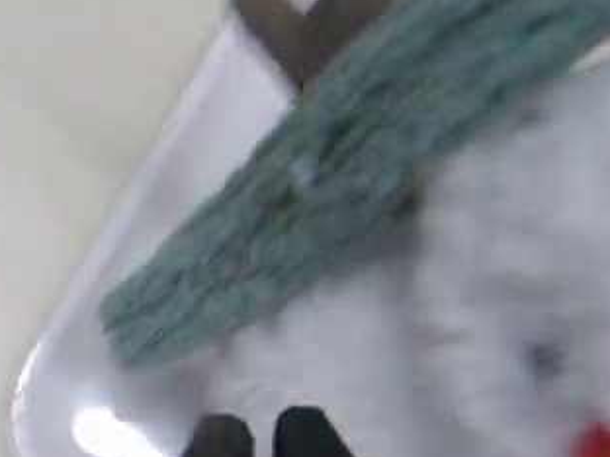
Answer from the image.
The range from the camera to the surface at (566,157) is 179 mm.
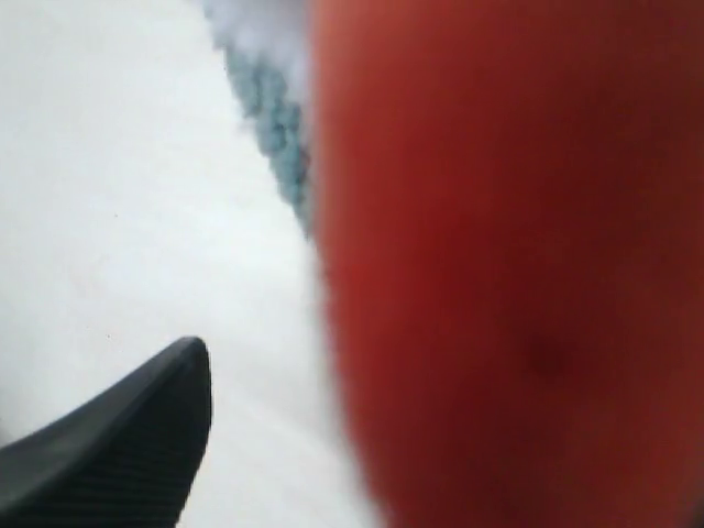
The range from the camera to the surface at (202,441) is 102 mm.
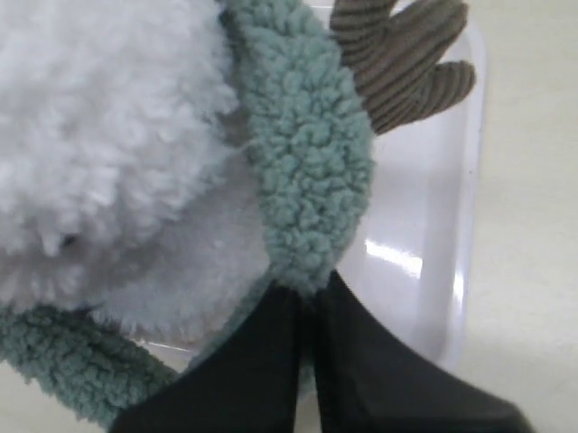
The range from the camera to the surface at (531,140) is 217 mm.
